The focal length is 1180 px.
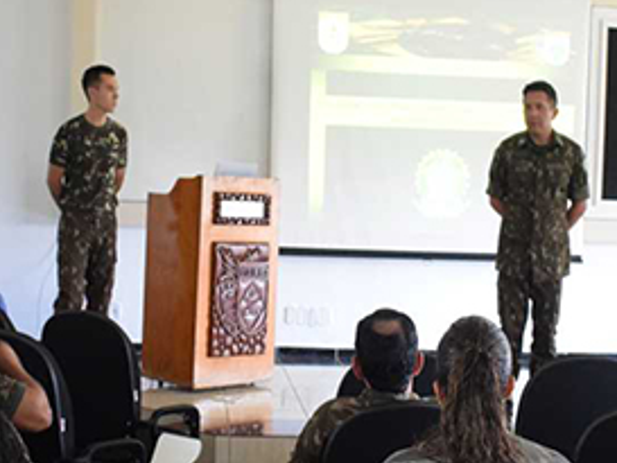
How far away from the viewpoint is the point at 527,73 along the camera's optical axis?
8466 mm

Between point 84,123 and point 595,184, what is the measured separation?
3714mm

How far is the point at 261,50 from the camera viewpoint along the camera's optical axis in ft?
27.1

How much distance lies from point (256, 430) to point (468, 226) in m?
3.78

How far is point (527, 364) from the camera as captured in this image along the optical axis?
786 cm

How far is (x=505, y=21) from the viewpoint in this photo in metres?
8.42

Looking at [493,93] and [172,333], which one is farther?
[493,93]

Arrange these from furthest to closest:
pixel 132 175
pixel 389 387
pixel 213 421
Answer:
pixel 132 175
pixel 213 421
pixel 389 387

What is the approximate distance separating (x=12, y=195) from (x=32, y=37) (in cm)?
106

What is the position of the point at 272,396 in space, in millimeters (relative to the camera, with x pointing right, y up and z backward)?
(-186, -856, -6113)

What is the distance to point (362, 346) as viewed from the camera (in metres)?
2.71

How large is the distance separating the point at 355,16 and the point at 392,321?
5871mm

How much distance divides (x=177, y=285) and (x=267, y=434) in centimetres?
137

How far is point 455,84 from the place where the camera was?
8441mm

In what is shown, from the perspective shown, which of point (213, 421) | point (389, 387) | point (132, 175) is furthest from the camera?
point (132, 175)

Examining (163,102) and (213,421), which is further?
(163,102)

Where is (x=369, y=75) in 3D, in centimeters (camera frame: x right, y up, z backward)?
(43, 108, -838)

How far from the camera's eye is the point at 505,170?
6420 millimetres

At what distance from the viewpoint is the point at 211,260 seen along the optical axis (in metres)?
6.02

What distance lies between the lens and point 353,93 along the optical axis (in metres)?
8.35

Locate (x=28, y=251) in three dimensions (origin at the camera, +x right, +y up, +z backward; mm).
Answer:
(-1892, -145, -8151)

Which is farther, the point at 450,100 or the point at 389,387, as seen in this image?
the point at 450,100

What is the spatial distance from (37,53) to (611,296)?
4.39m
